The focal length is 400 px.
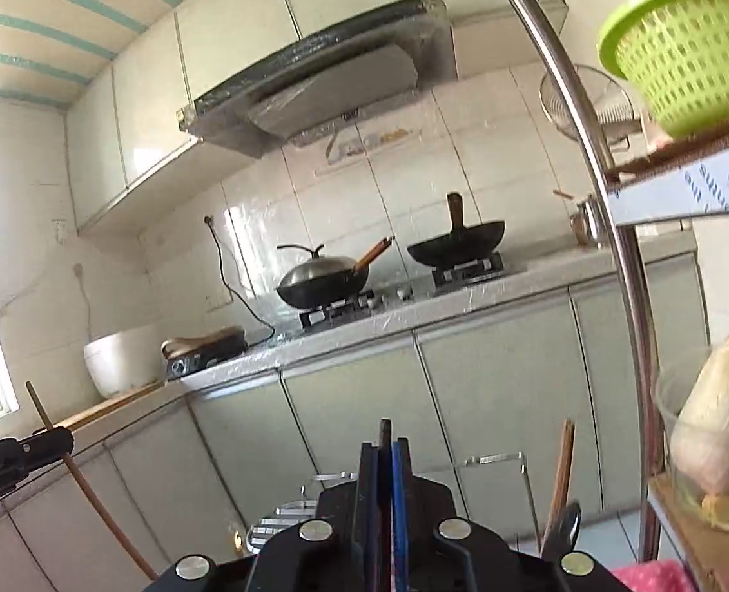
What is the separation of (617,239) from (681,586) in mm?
411

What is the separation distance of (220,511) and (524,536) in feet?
3.212

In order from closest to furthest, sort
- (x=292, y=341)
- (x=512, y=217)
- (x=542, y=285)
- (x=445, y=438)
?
1. (x=542, y=285)
2. (x=445, y=438)
3. (x=292, y=341)
4. (x=512, y=217)

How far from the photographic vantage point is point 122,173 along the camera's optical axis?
1348 millimetres

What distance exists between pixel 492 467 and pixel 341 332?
1.762 feet

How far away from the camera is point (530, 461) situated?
0.909 m

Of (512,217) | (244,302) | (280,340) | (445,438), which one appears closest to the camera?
(445,438)

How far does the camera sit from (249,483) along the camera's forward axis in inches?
45.34

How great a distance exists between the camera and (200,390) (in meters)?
1.154

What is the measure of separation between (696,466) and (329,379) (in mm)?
877

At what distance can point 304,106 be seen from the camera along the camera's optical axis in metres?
1.318

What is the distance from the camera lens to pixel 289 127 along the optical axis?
1450 millimetres

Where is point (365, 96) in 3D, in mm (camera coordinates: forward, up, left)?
(1369, 760, 5)

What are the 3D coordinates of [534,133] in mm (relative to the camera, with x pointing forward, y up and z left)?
(1325, 638, -630)

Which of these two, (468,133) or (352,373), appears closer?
(352,373)

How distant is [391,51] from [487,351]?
37.97 inches

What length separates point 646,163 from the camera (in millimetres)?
274

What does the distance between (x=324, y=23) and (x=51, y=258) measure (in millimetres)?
1384

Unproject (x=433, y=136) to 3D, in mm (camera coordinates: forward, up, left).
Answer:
(1433, 621, -256)

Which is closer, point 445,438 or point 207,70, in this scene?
point 445,438

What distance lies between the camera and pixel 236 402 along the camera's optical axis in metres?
1.121

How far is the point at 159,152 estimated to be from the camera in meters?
1.288

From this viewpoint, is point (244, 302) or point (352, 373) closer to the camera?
point (352, 373)
